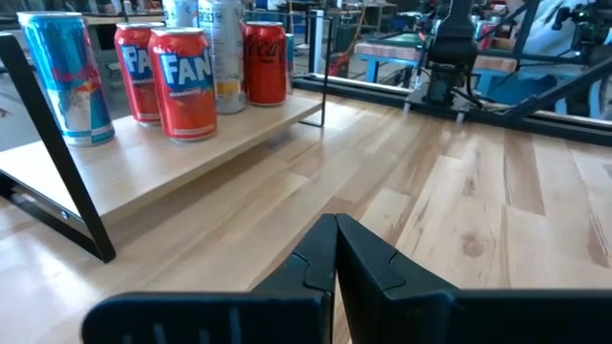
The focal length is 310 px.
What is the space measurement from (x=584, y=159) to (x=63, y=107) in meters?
0.719

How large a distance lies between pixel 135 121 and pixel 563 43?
6.676ft

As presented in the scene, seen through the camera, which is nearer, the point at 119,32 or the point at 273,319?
the point at 273,319

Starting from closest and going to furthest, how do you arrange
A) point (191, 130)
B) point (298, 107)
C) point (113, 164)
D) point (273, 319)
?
point (273, 319)
point (113, 164)
point (191, 130)
point (298, 107)

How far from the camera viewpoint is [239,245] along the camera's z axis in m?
0.287

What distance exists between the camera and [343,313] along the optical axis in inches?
8.97

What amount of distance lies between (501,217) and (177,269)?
336 millimetres

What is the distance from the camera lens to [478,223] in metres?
0.331

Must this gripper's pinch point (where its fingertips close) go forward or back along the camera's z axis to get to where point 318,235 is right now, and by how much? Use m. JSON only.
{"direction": "back", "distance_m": 0.024}

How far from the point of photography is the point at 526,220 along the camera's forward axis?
0.338 m

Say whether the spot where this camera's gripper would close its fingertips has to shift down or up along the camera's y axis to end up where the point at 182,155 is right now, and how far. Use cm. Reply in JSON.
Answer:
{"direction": "up", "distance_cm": 4.1}

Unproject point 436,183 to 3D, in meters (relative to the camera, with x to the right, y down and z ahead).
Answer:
(0.167, 0.011, 0.401)

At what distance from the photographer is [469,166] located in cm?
44.7

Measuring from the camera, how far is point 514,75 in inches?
66.50

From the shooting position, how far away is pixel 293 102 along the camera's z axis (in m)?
0.532

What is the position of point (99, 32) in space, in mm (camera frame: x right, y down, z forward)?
(-1981, -1363, 2917)

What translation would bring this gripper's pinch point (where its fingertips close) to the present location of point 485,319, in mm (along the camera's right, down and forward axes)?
(11, -2, -74)

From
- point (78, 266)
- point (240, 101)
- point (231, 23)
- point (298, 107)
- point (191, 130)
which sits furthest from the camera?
point (298, 107)

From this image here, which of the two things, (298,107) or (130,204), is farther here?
(298,107)

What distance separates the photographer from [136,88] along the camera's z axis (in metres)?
0.382

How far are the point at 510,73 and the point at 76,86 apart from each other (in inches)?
70.05

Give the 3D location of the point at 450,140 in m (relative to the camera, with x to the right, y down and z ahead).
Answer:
(0.245, -0.059, 0.529)

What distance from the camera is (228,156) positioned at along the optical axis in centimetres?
36.0

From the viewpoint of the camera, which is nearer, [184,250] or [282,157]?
[184,250]

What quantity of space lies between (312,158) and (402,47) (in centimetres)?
148.3

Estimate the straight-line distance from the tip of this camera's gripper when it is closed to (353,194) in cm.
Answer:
26.4

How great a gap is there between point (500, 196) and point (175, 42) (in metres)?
0.410
